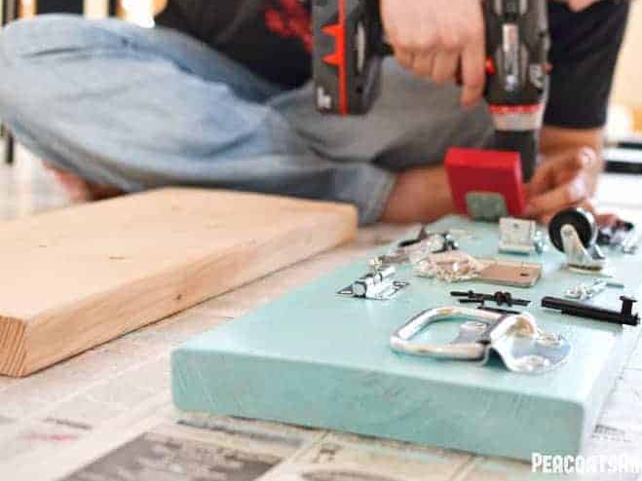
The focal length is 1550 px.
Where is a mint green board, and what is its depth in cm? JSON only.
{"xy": [413, 392], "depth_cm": 93.3}
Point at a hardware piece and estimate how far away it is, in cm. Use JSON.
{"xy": [486, 340], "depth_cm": 96.0}
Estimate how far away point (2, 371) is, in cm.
103.1
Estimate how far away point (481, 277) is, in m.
1.15
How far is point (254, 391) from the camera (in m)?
0.96
